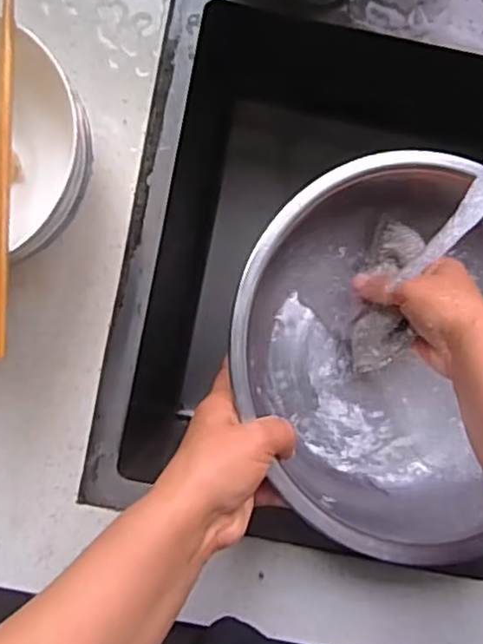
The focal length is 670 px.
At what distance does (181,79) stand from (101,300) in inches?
6.75

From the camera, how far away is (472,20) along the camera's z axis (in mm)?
485

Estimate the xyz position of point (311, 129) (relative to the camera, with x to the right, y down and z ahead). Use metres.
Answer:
(0.113, -0.307, 1.072)

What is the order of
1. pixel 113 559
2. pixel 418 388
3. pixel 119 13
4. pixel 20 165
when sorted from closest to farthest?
pixel 113 559
pixel 20 165
pixel 119 13
pixel 418 388

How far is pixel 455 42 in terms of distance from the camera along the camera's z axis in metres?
0.487

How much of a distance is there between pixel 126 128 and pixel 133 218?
0.065 m

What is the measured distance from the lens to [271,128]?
3.503ft

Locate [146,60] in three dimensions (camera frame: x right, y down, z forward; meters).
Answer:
(-0.068, -0.189, 0.491)

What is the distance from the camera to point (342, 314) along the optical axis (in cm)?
55.8

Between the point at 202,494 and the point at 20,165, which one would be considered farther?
the point at 20,165

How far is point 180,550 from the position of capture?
0.382 meters

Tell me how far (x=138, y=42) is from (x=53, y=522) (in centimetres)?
35.8

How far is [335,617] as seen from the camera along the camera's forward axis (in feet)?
1.663

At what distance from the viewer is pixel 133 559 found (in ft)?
1.209

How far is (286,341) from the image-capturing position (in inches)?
21.85

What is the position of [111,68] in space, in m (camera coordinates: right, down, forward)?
(-0.094, -0.183, 0.491)

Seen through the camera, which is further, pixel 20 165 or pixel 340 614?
pixel 340 614

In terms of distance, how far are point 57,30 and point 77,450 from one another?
1.002ft

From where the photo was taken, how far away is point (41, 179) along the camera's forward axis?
17.48 inches

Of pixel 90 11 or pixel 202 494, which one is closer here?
pixel 202 494

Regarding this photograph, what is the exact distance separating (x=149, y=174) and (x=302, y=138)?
633 mm

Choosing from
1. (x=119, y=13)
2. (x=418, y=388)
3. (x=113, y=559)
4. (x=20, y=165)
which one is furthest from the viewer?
(x=418, y=388)

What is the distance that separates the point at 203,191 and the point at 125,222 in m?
0.176
